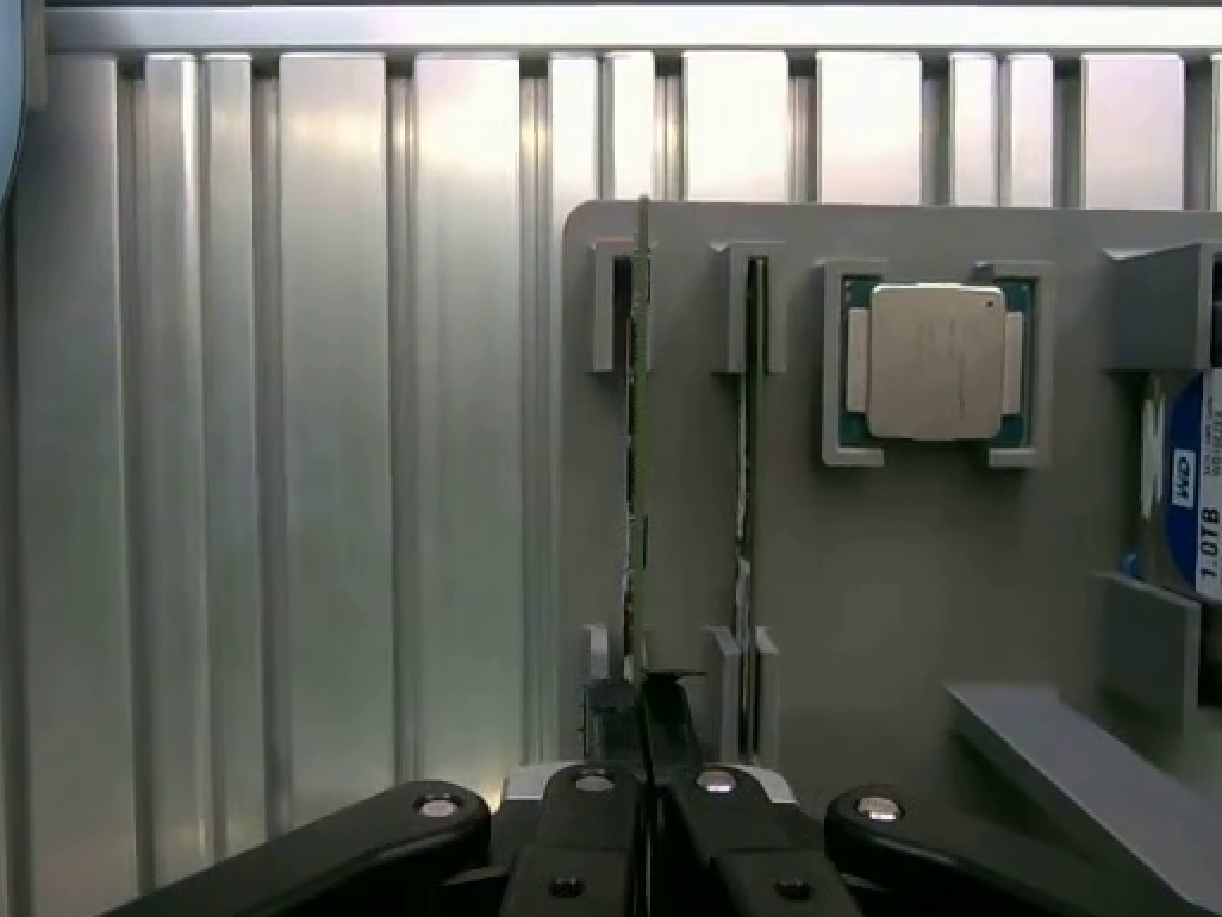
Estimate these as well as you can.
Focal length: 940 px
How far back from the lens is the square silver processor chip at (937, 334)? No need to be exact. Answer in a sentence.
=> The square silver processor chip at (937, 334) has a depth from the camera of 26 centimeters.
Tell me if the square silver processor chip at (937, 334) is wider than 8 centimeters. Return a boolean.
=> false
